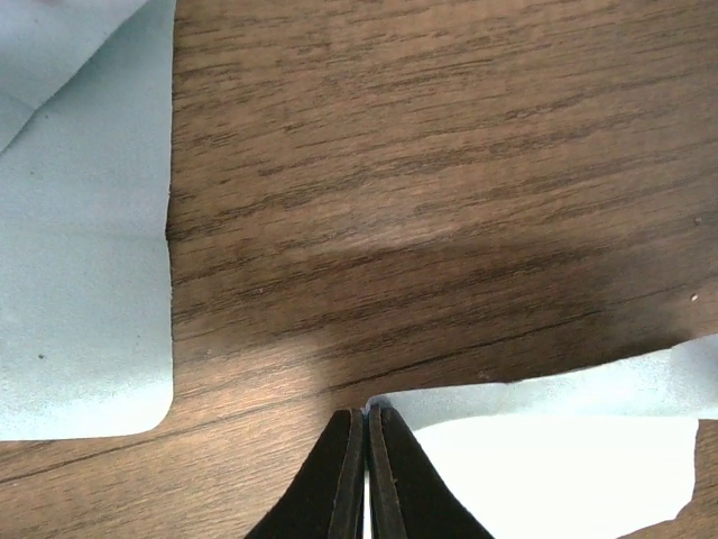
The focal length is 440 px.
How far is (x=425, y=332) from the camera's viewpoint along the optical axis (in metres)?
0.138

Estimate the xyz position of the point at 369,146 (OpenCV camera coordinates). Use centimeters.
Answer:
(0.2, -3.5, 12.2)

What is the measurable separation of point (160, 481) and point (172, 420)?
2.0 centimetres

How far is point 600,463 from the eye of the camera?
15.9 centimetres

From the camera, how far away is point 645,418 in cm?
15.2

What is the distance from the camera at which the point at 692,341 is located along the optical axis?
0.148 meters

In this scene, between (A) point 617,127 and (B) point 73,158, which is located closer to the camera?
(B) point 73,158

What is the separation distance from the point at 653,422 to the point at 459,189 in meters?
0.110

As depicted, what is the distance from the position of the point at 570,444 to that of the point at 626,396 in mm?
25

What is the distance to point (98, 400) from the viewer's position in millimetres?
121

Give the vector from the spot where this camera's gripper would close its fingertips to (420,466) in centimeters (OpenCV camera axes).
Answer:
(0.8, -0.6, -2.9)

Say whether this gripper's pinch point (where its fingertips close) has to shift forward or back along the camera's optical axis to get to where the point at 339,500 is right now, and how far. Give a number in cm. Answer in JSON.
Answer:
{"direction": "back", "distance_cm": 3.7}

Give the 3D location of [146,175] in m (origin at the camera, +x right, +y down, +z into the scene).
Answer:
(-0.056, -0.025, 0.112)

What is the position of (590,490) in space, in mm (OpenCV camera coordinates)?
(84, 80, 162)

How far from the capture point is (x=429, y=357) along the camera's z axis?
140 millimetres

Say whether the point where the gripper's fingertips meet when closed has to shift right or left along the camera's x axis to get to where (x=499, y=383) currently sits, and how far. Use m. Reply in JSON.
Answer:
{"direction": "right", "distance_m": 0.045}

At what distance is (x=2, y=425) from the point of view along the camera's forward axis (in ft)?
0.386

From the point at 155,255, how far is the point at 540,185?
11.3 centimetres

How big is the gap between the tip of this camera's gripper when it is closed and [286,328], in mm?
44

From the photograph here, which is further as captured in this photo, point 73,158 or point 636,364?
point 636,364

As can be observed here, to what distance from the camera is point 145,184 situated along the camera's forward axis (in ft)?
0.367

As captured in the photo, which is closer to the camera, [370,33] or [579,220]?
[370,33]

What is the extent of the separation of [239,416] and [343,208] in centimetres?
6.9

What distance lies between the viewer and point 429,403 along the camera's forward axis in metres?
0.140

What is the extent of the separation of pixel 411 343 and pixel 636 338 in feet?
0.276
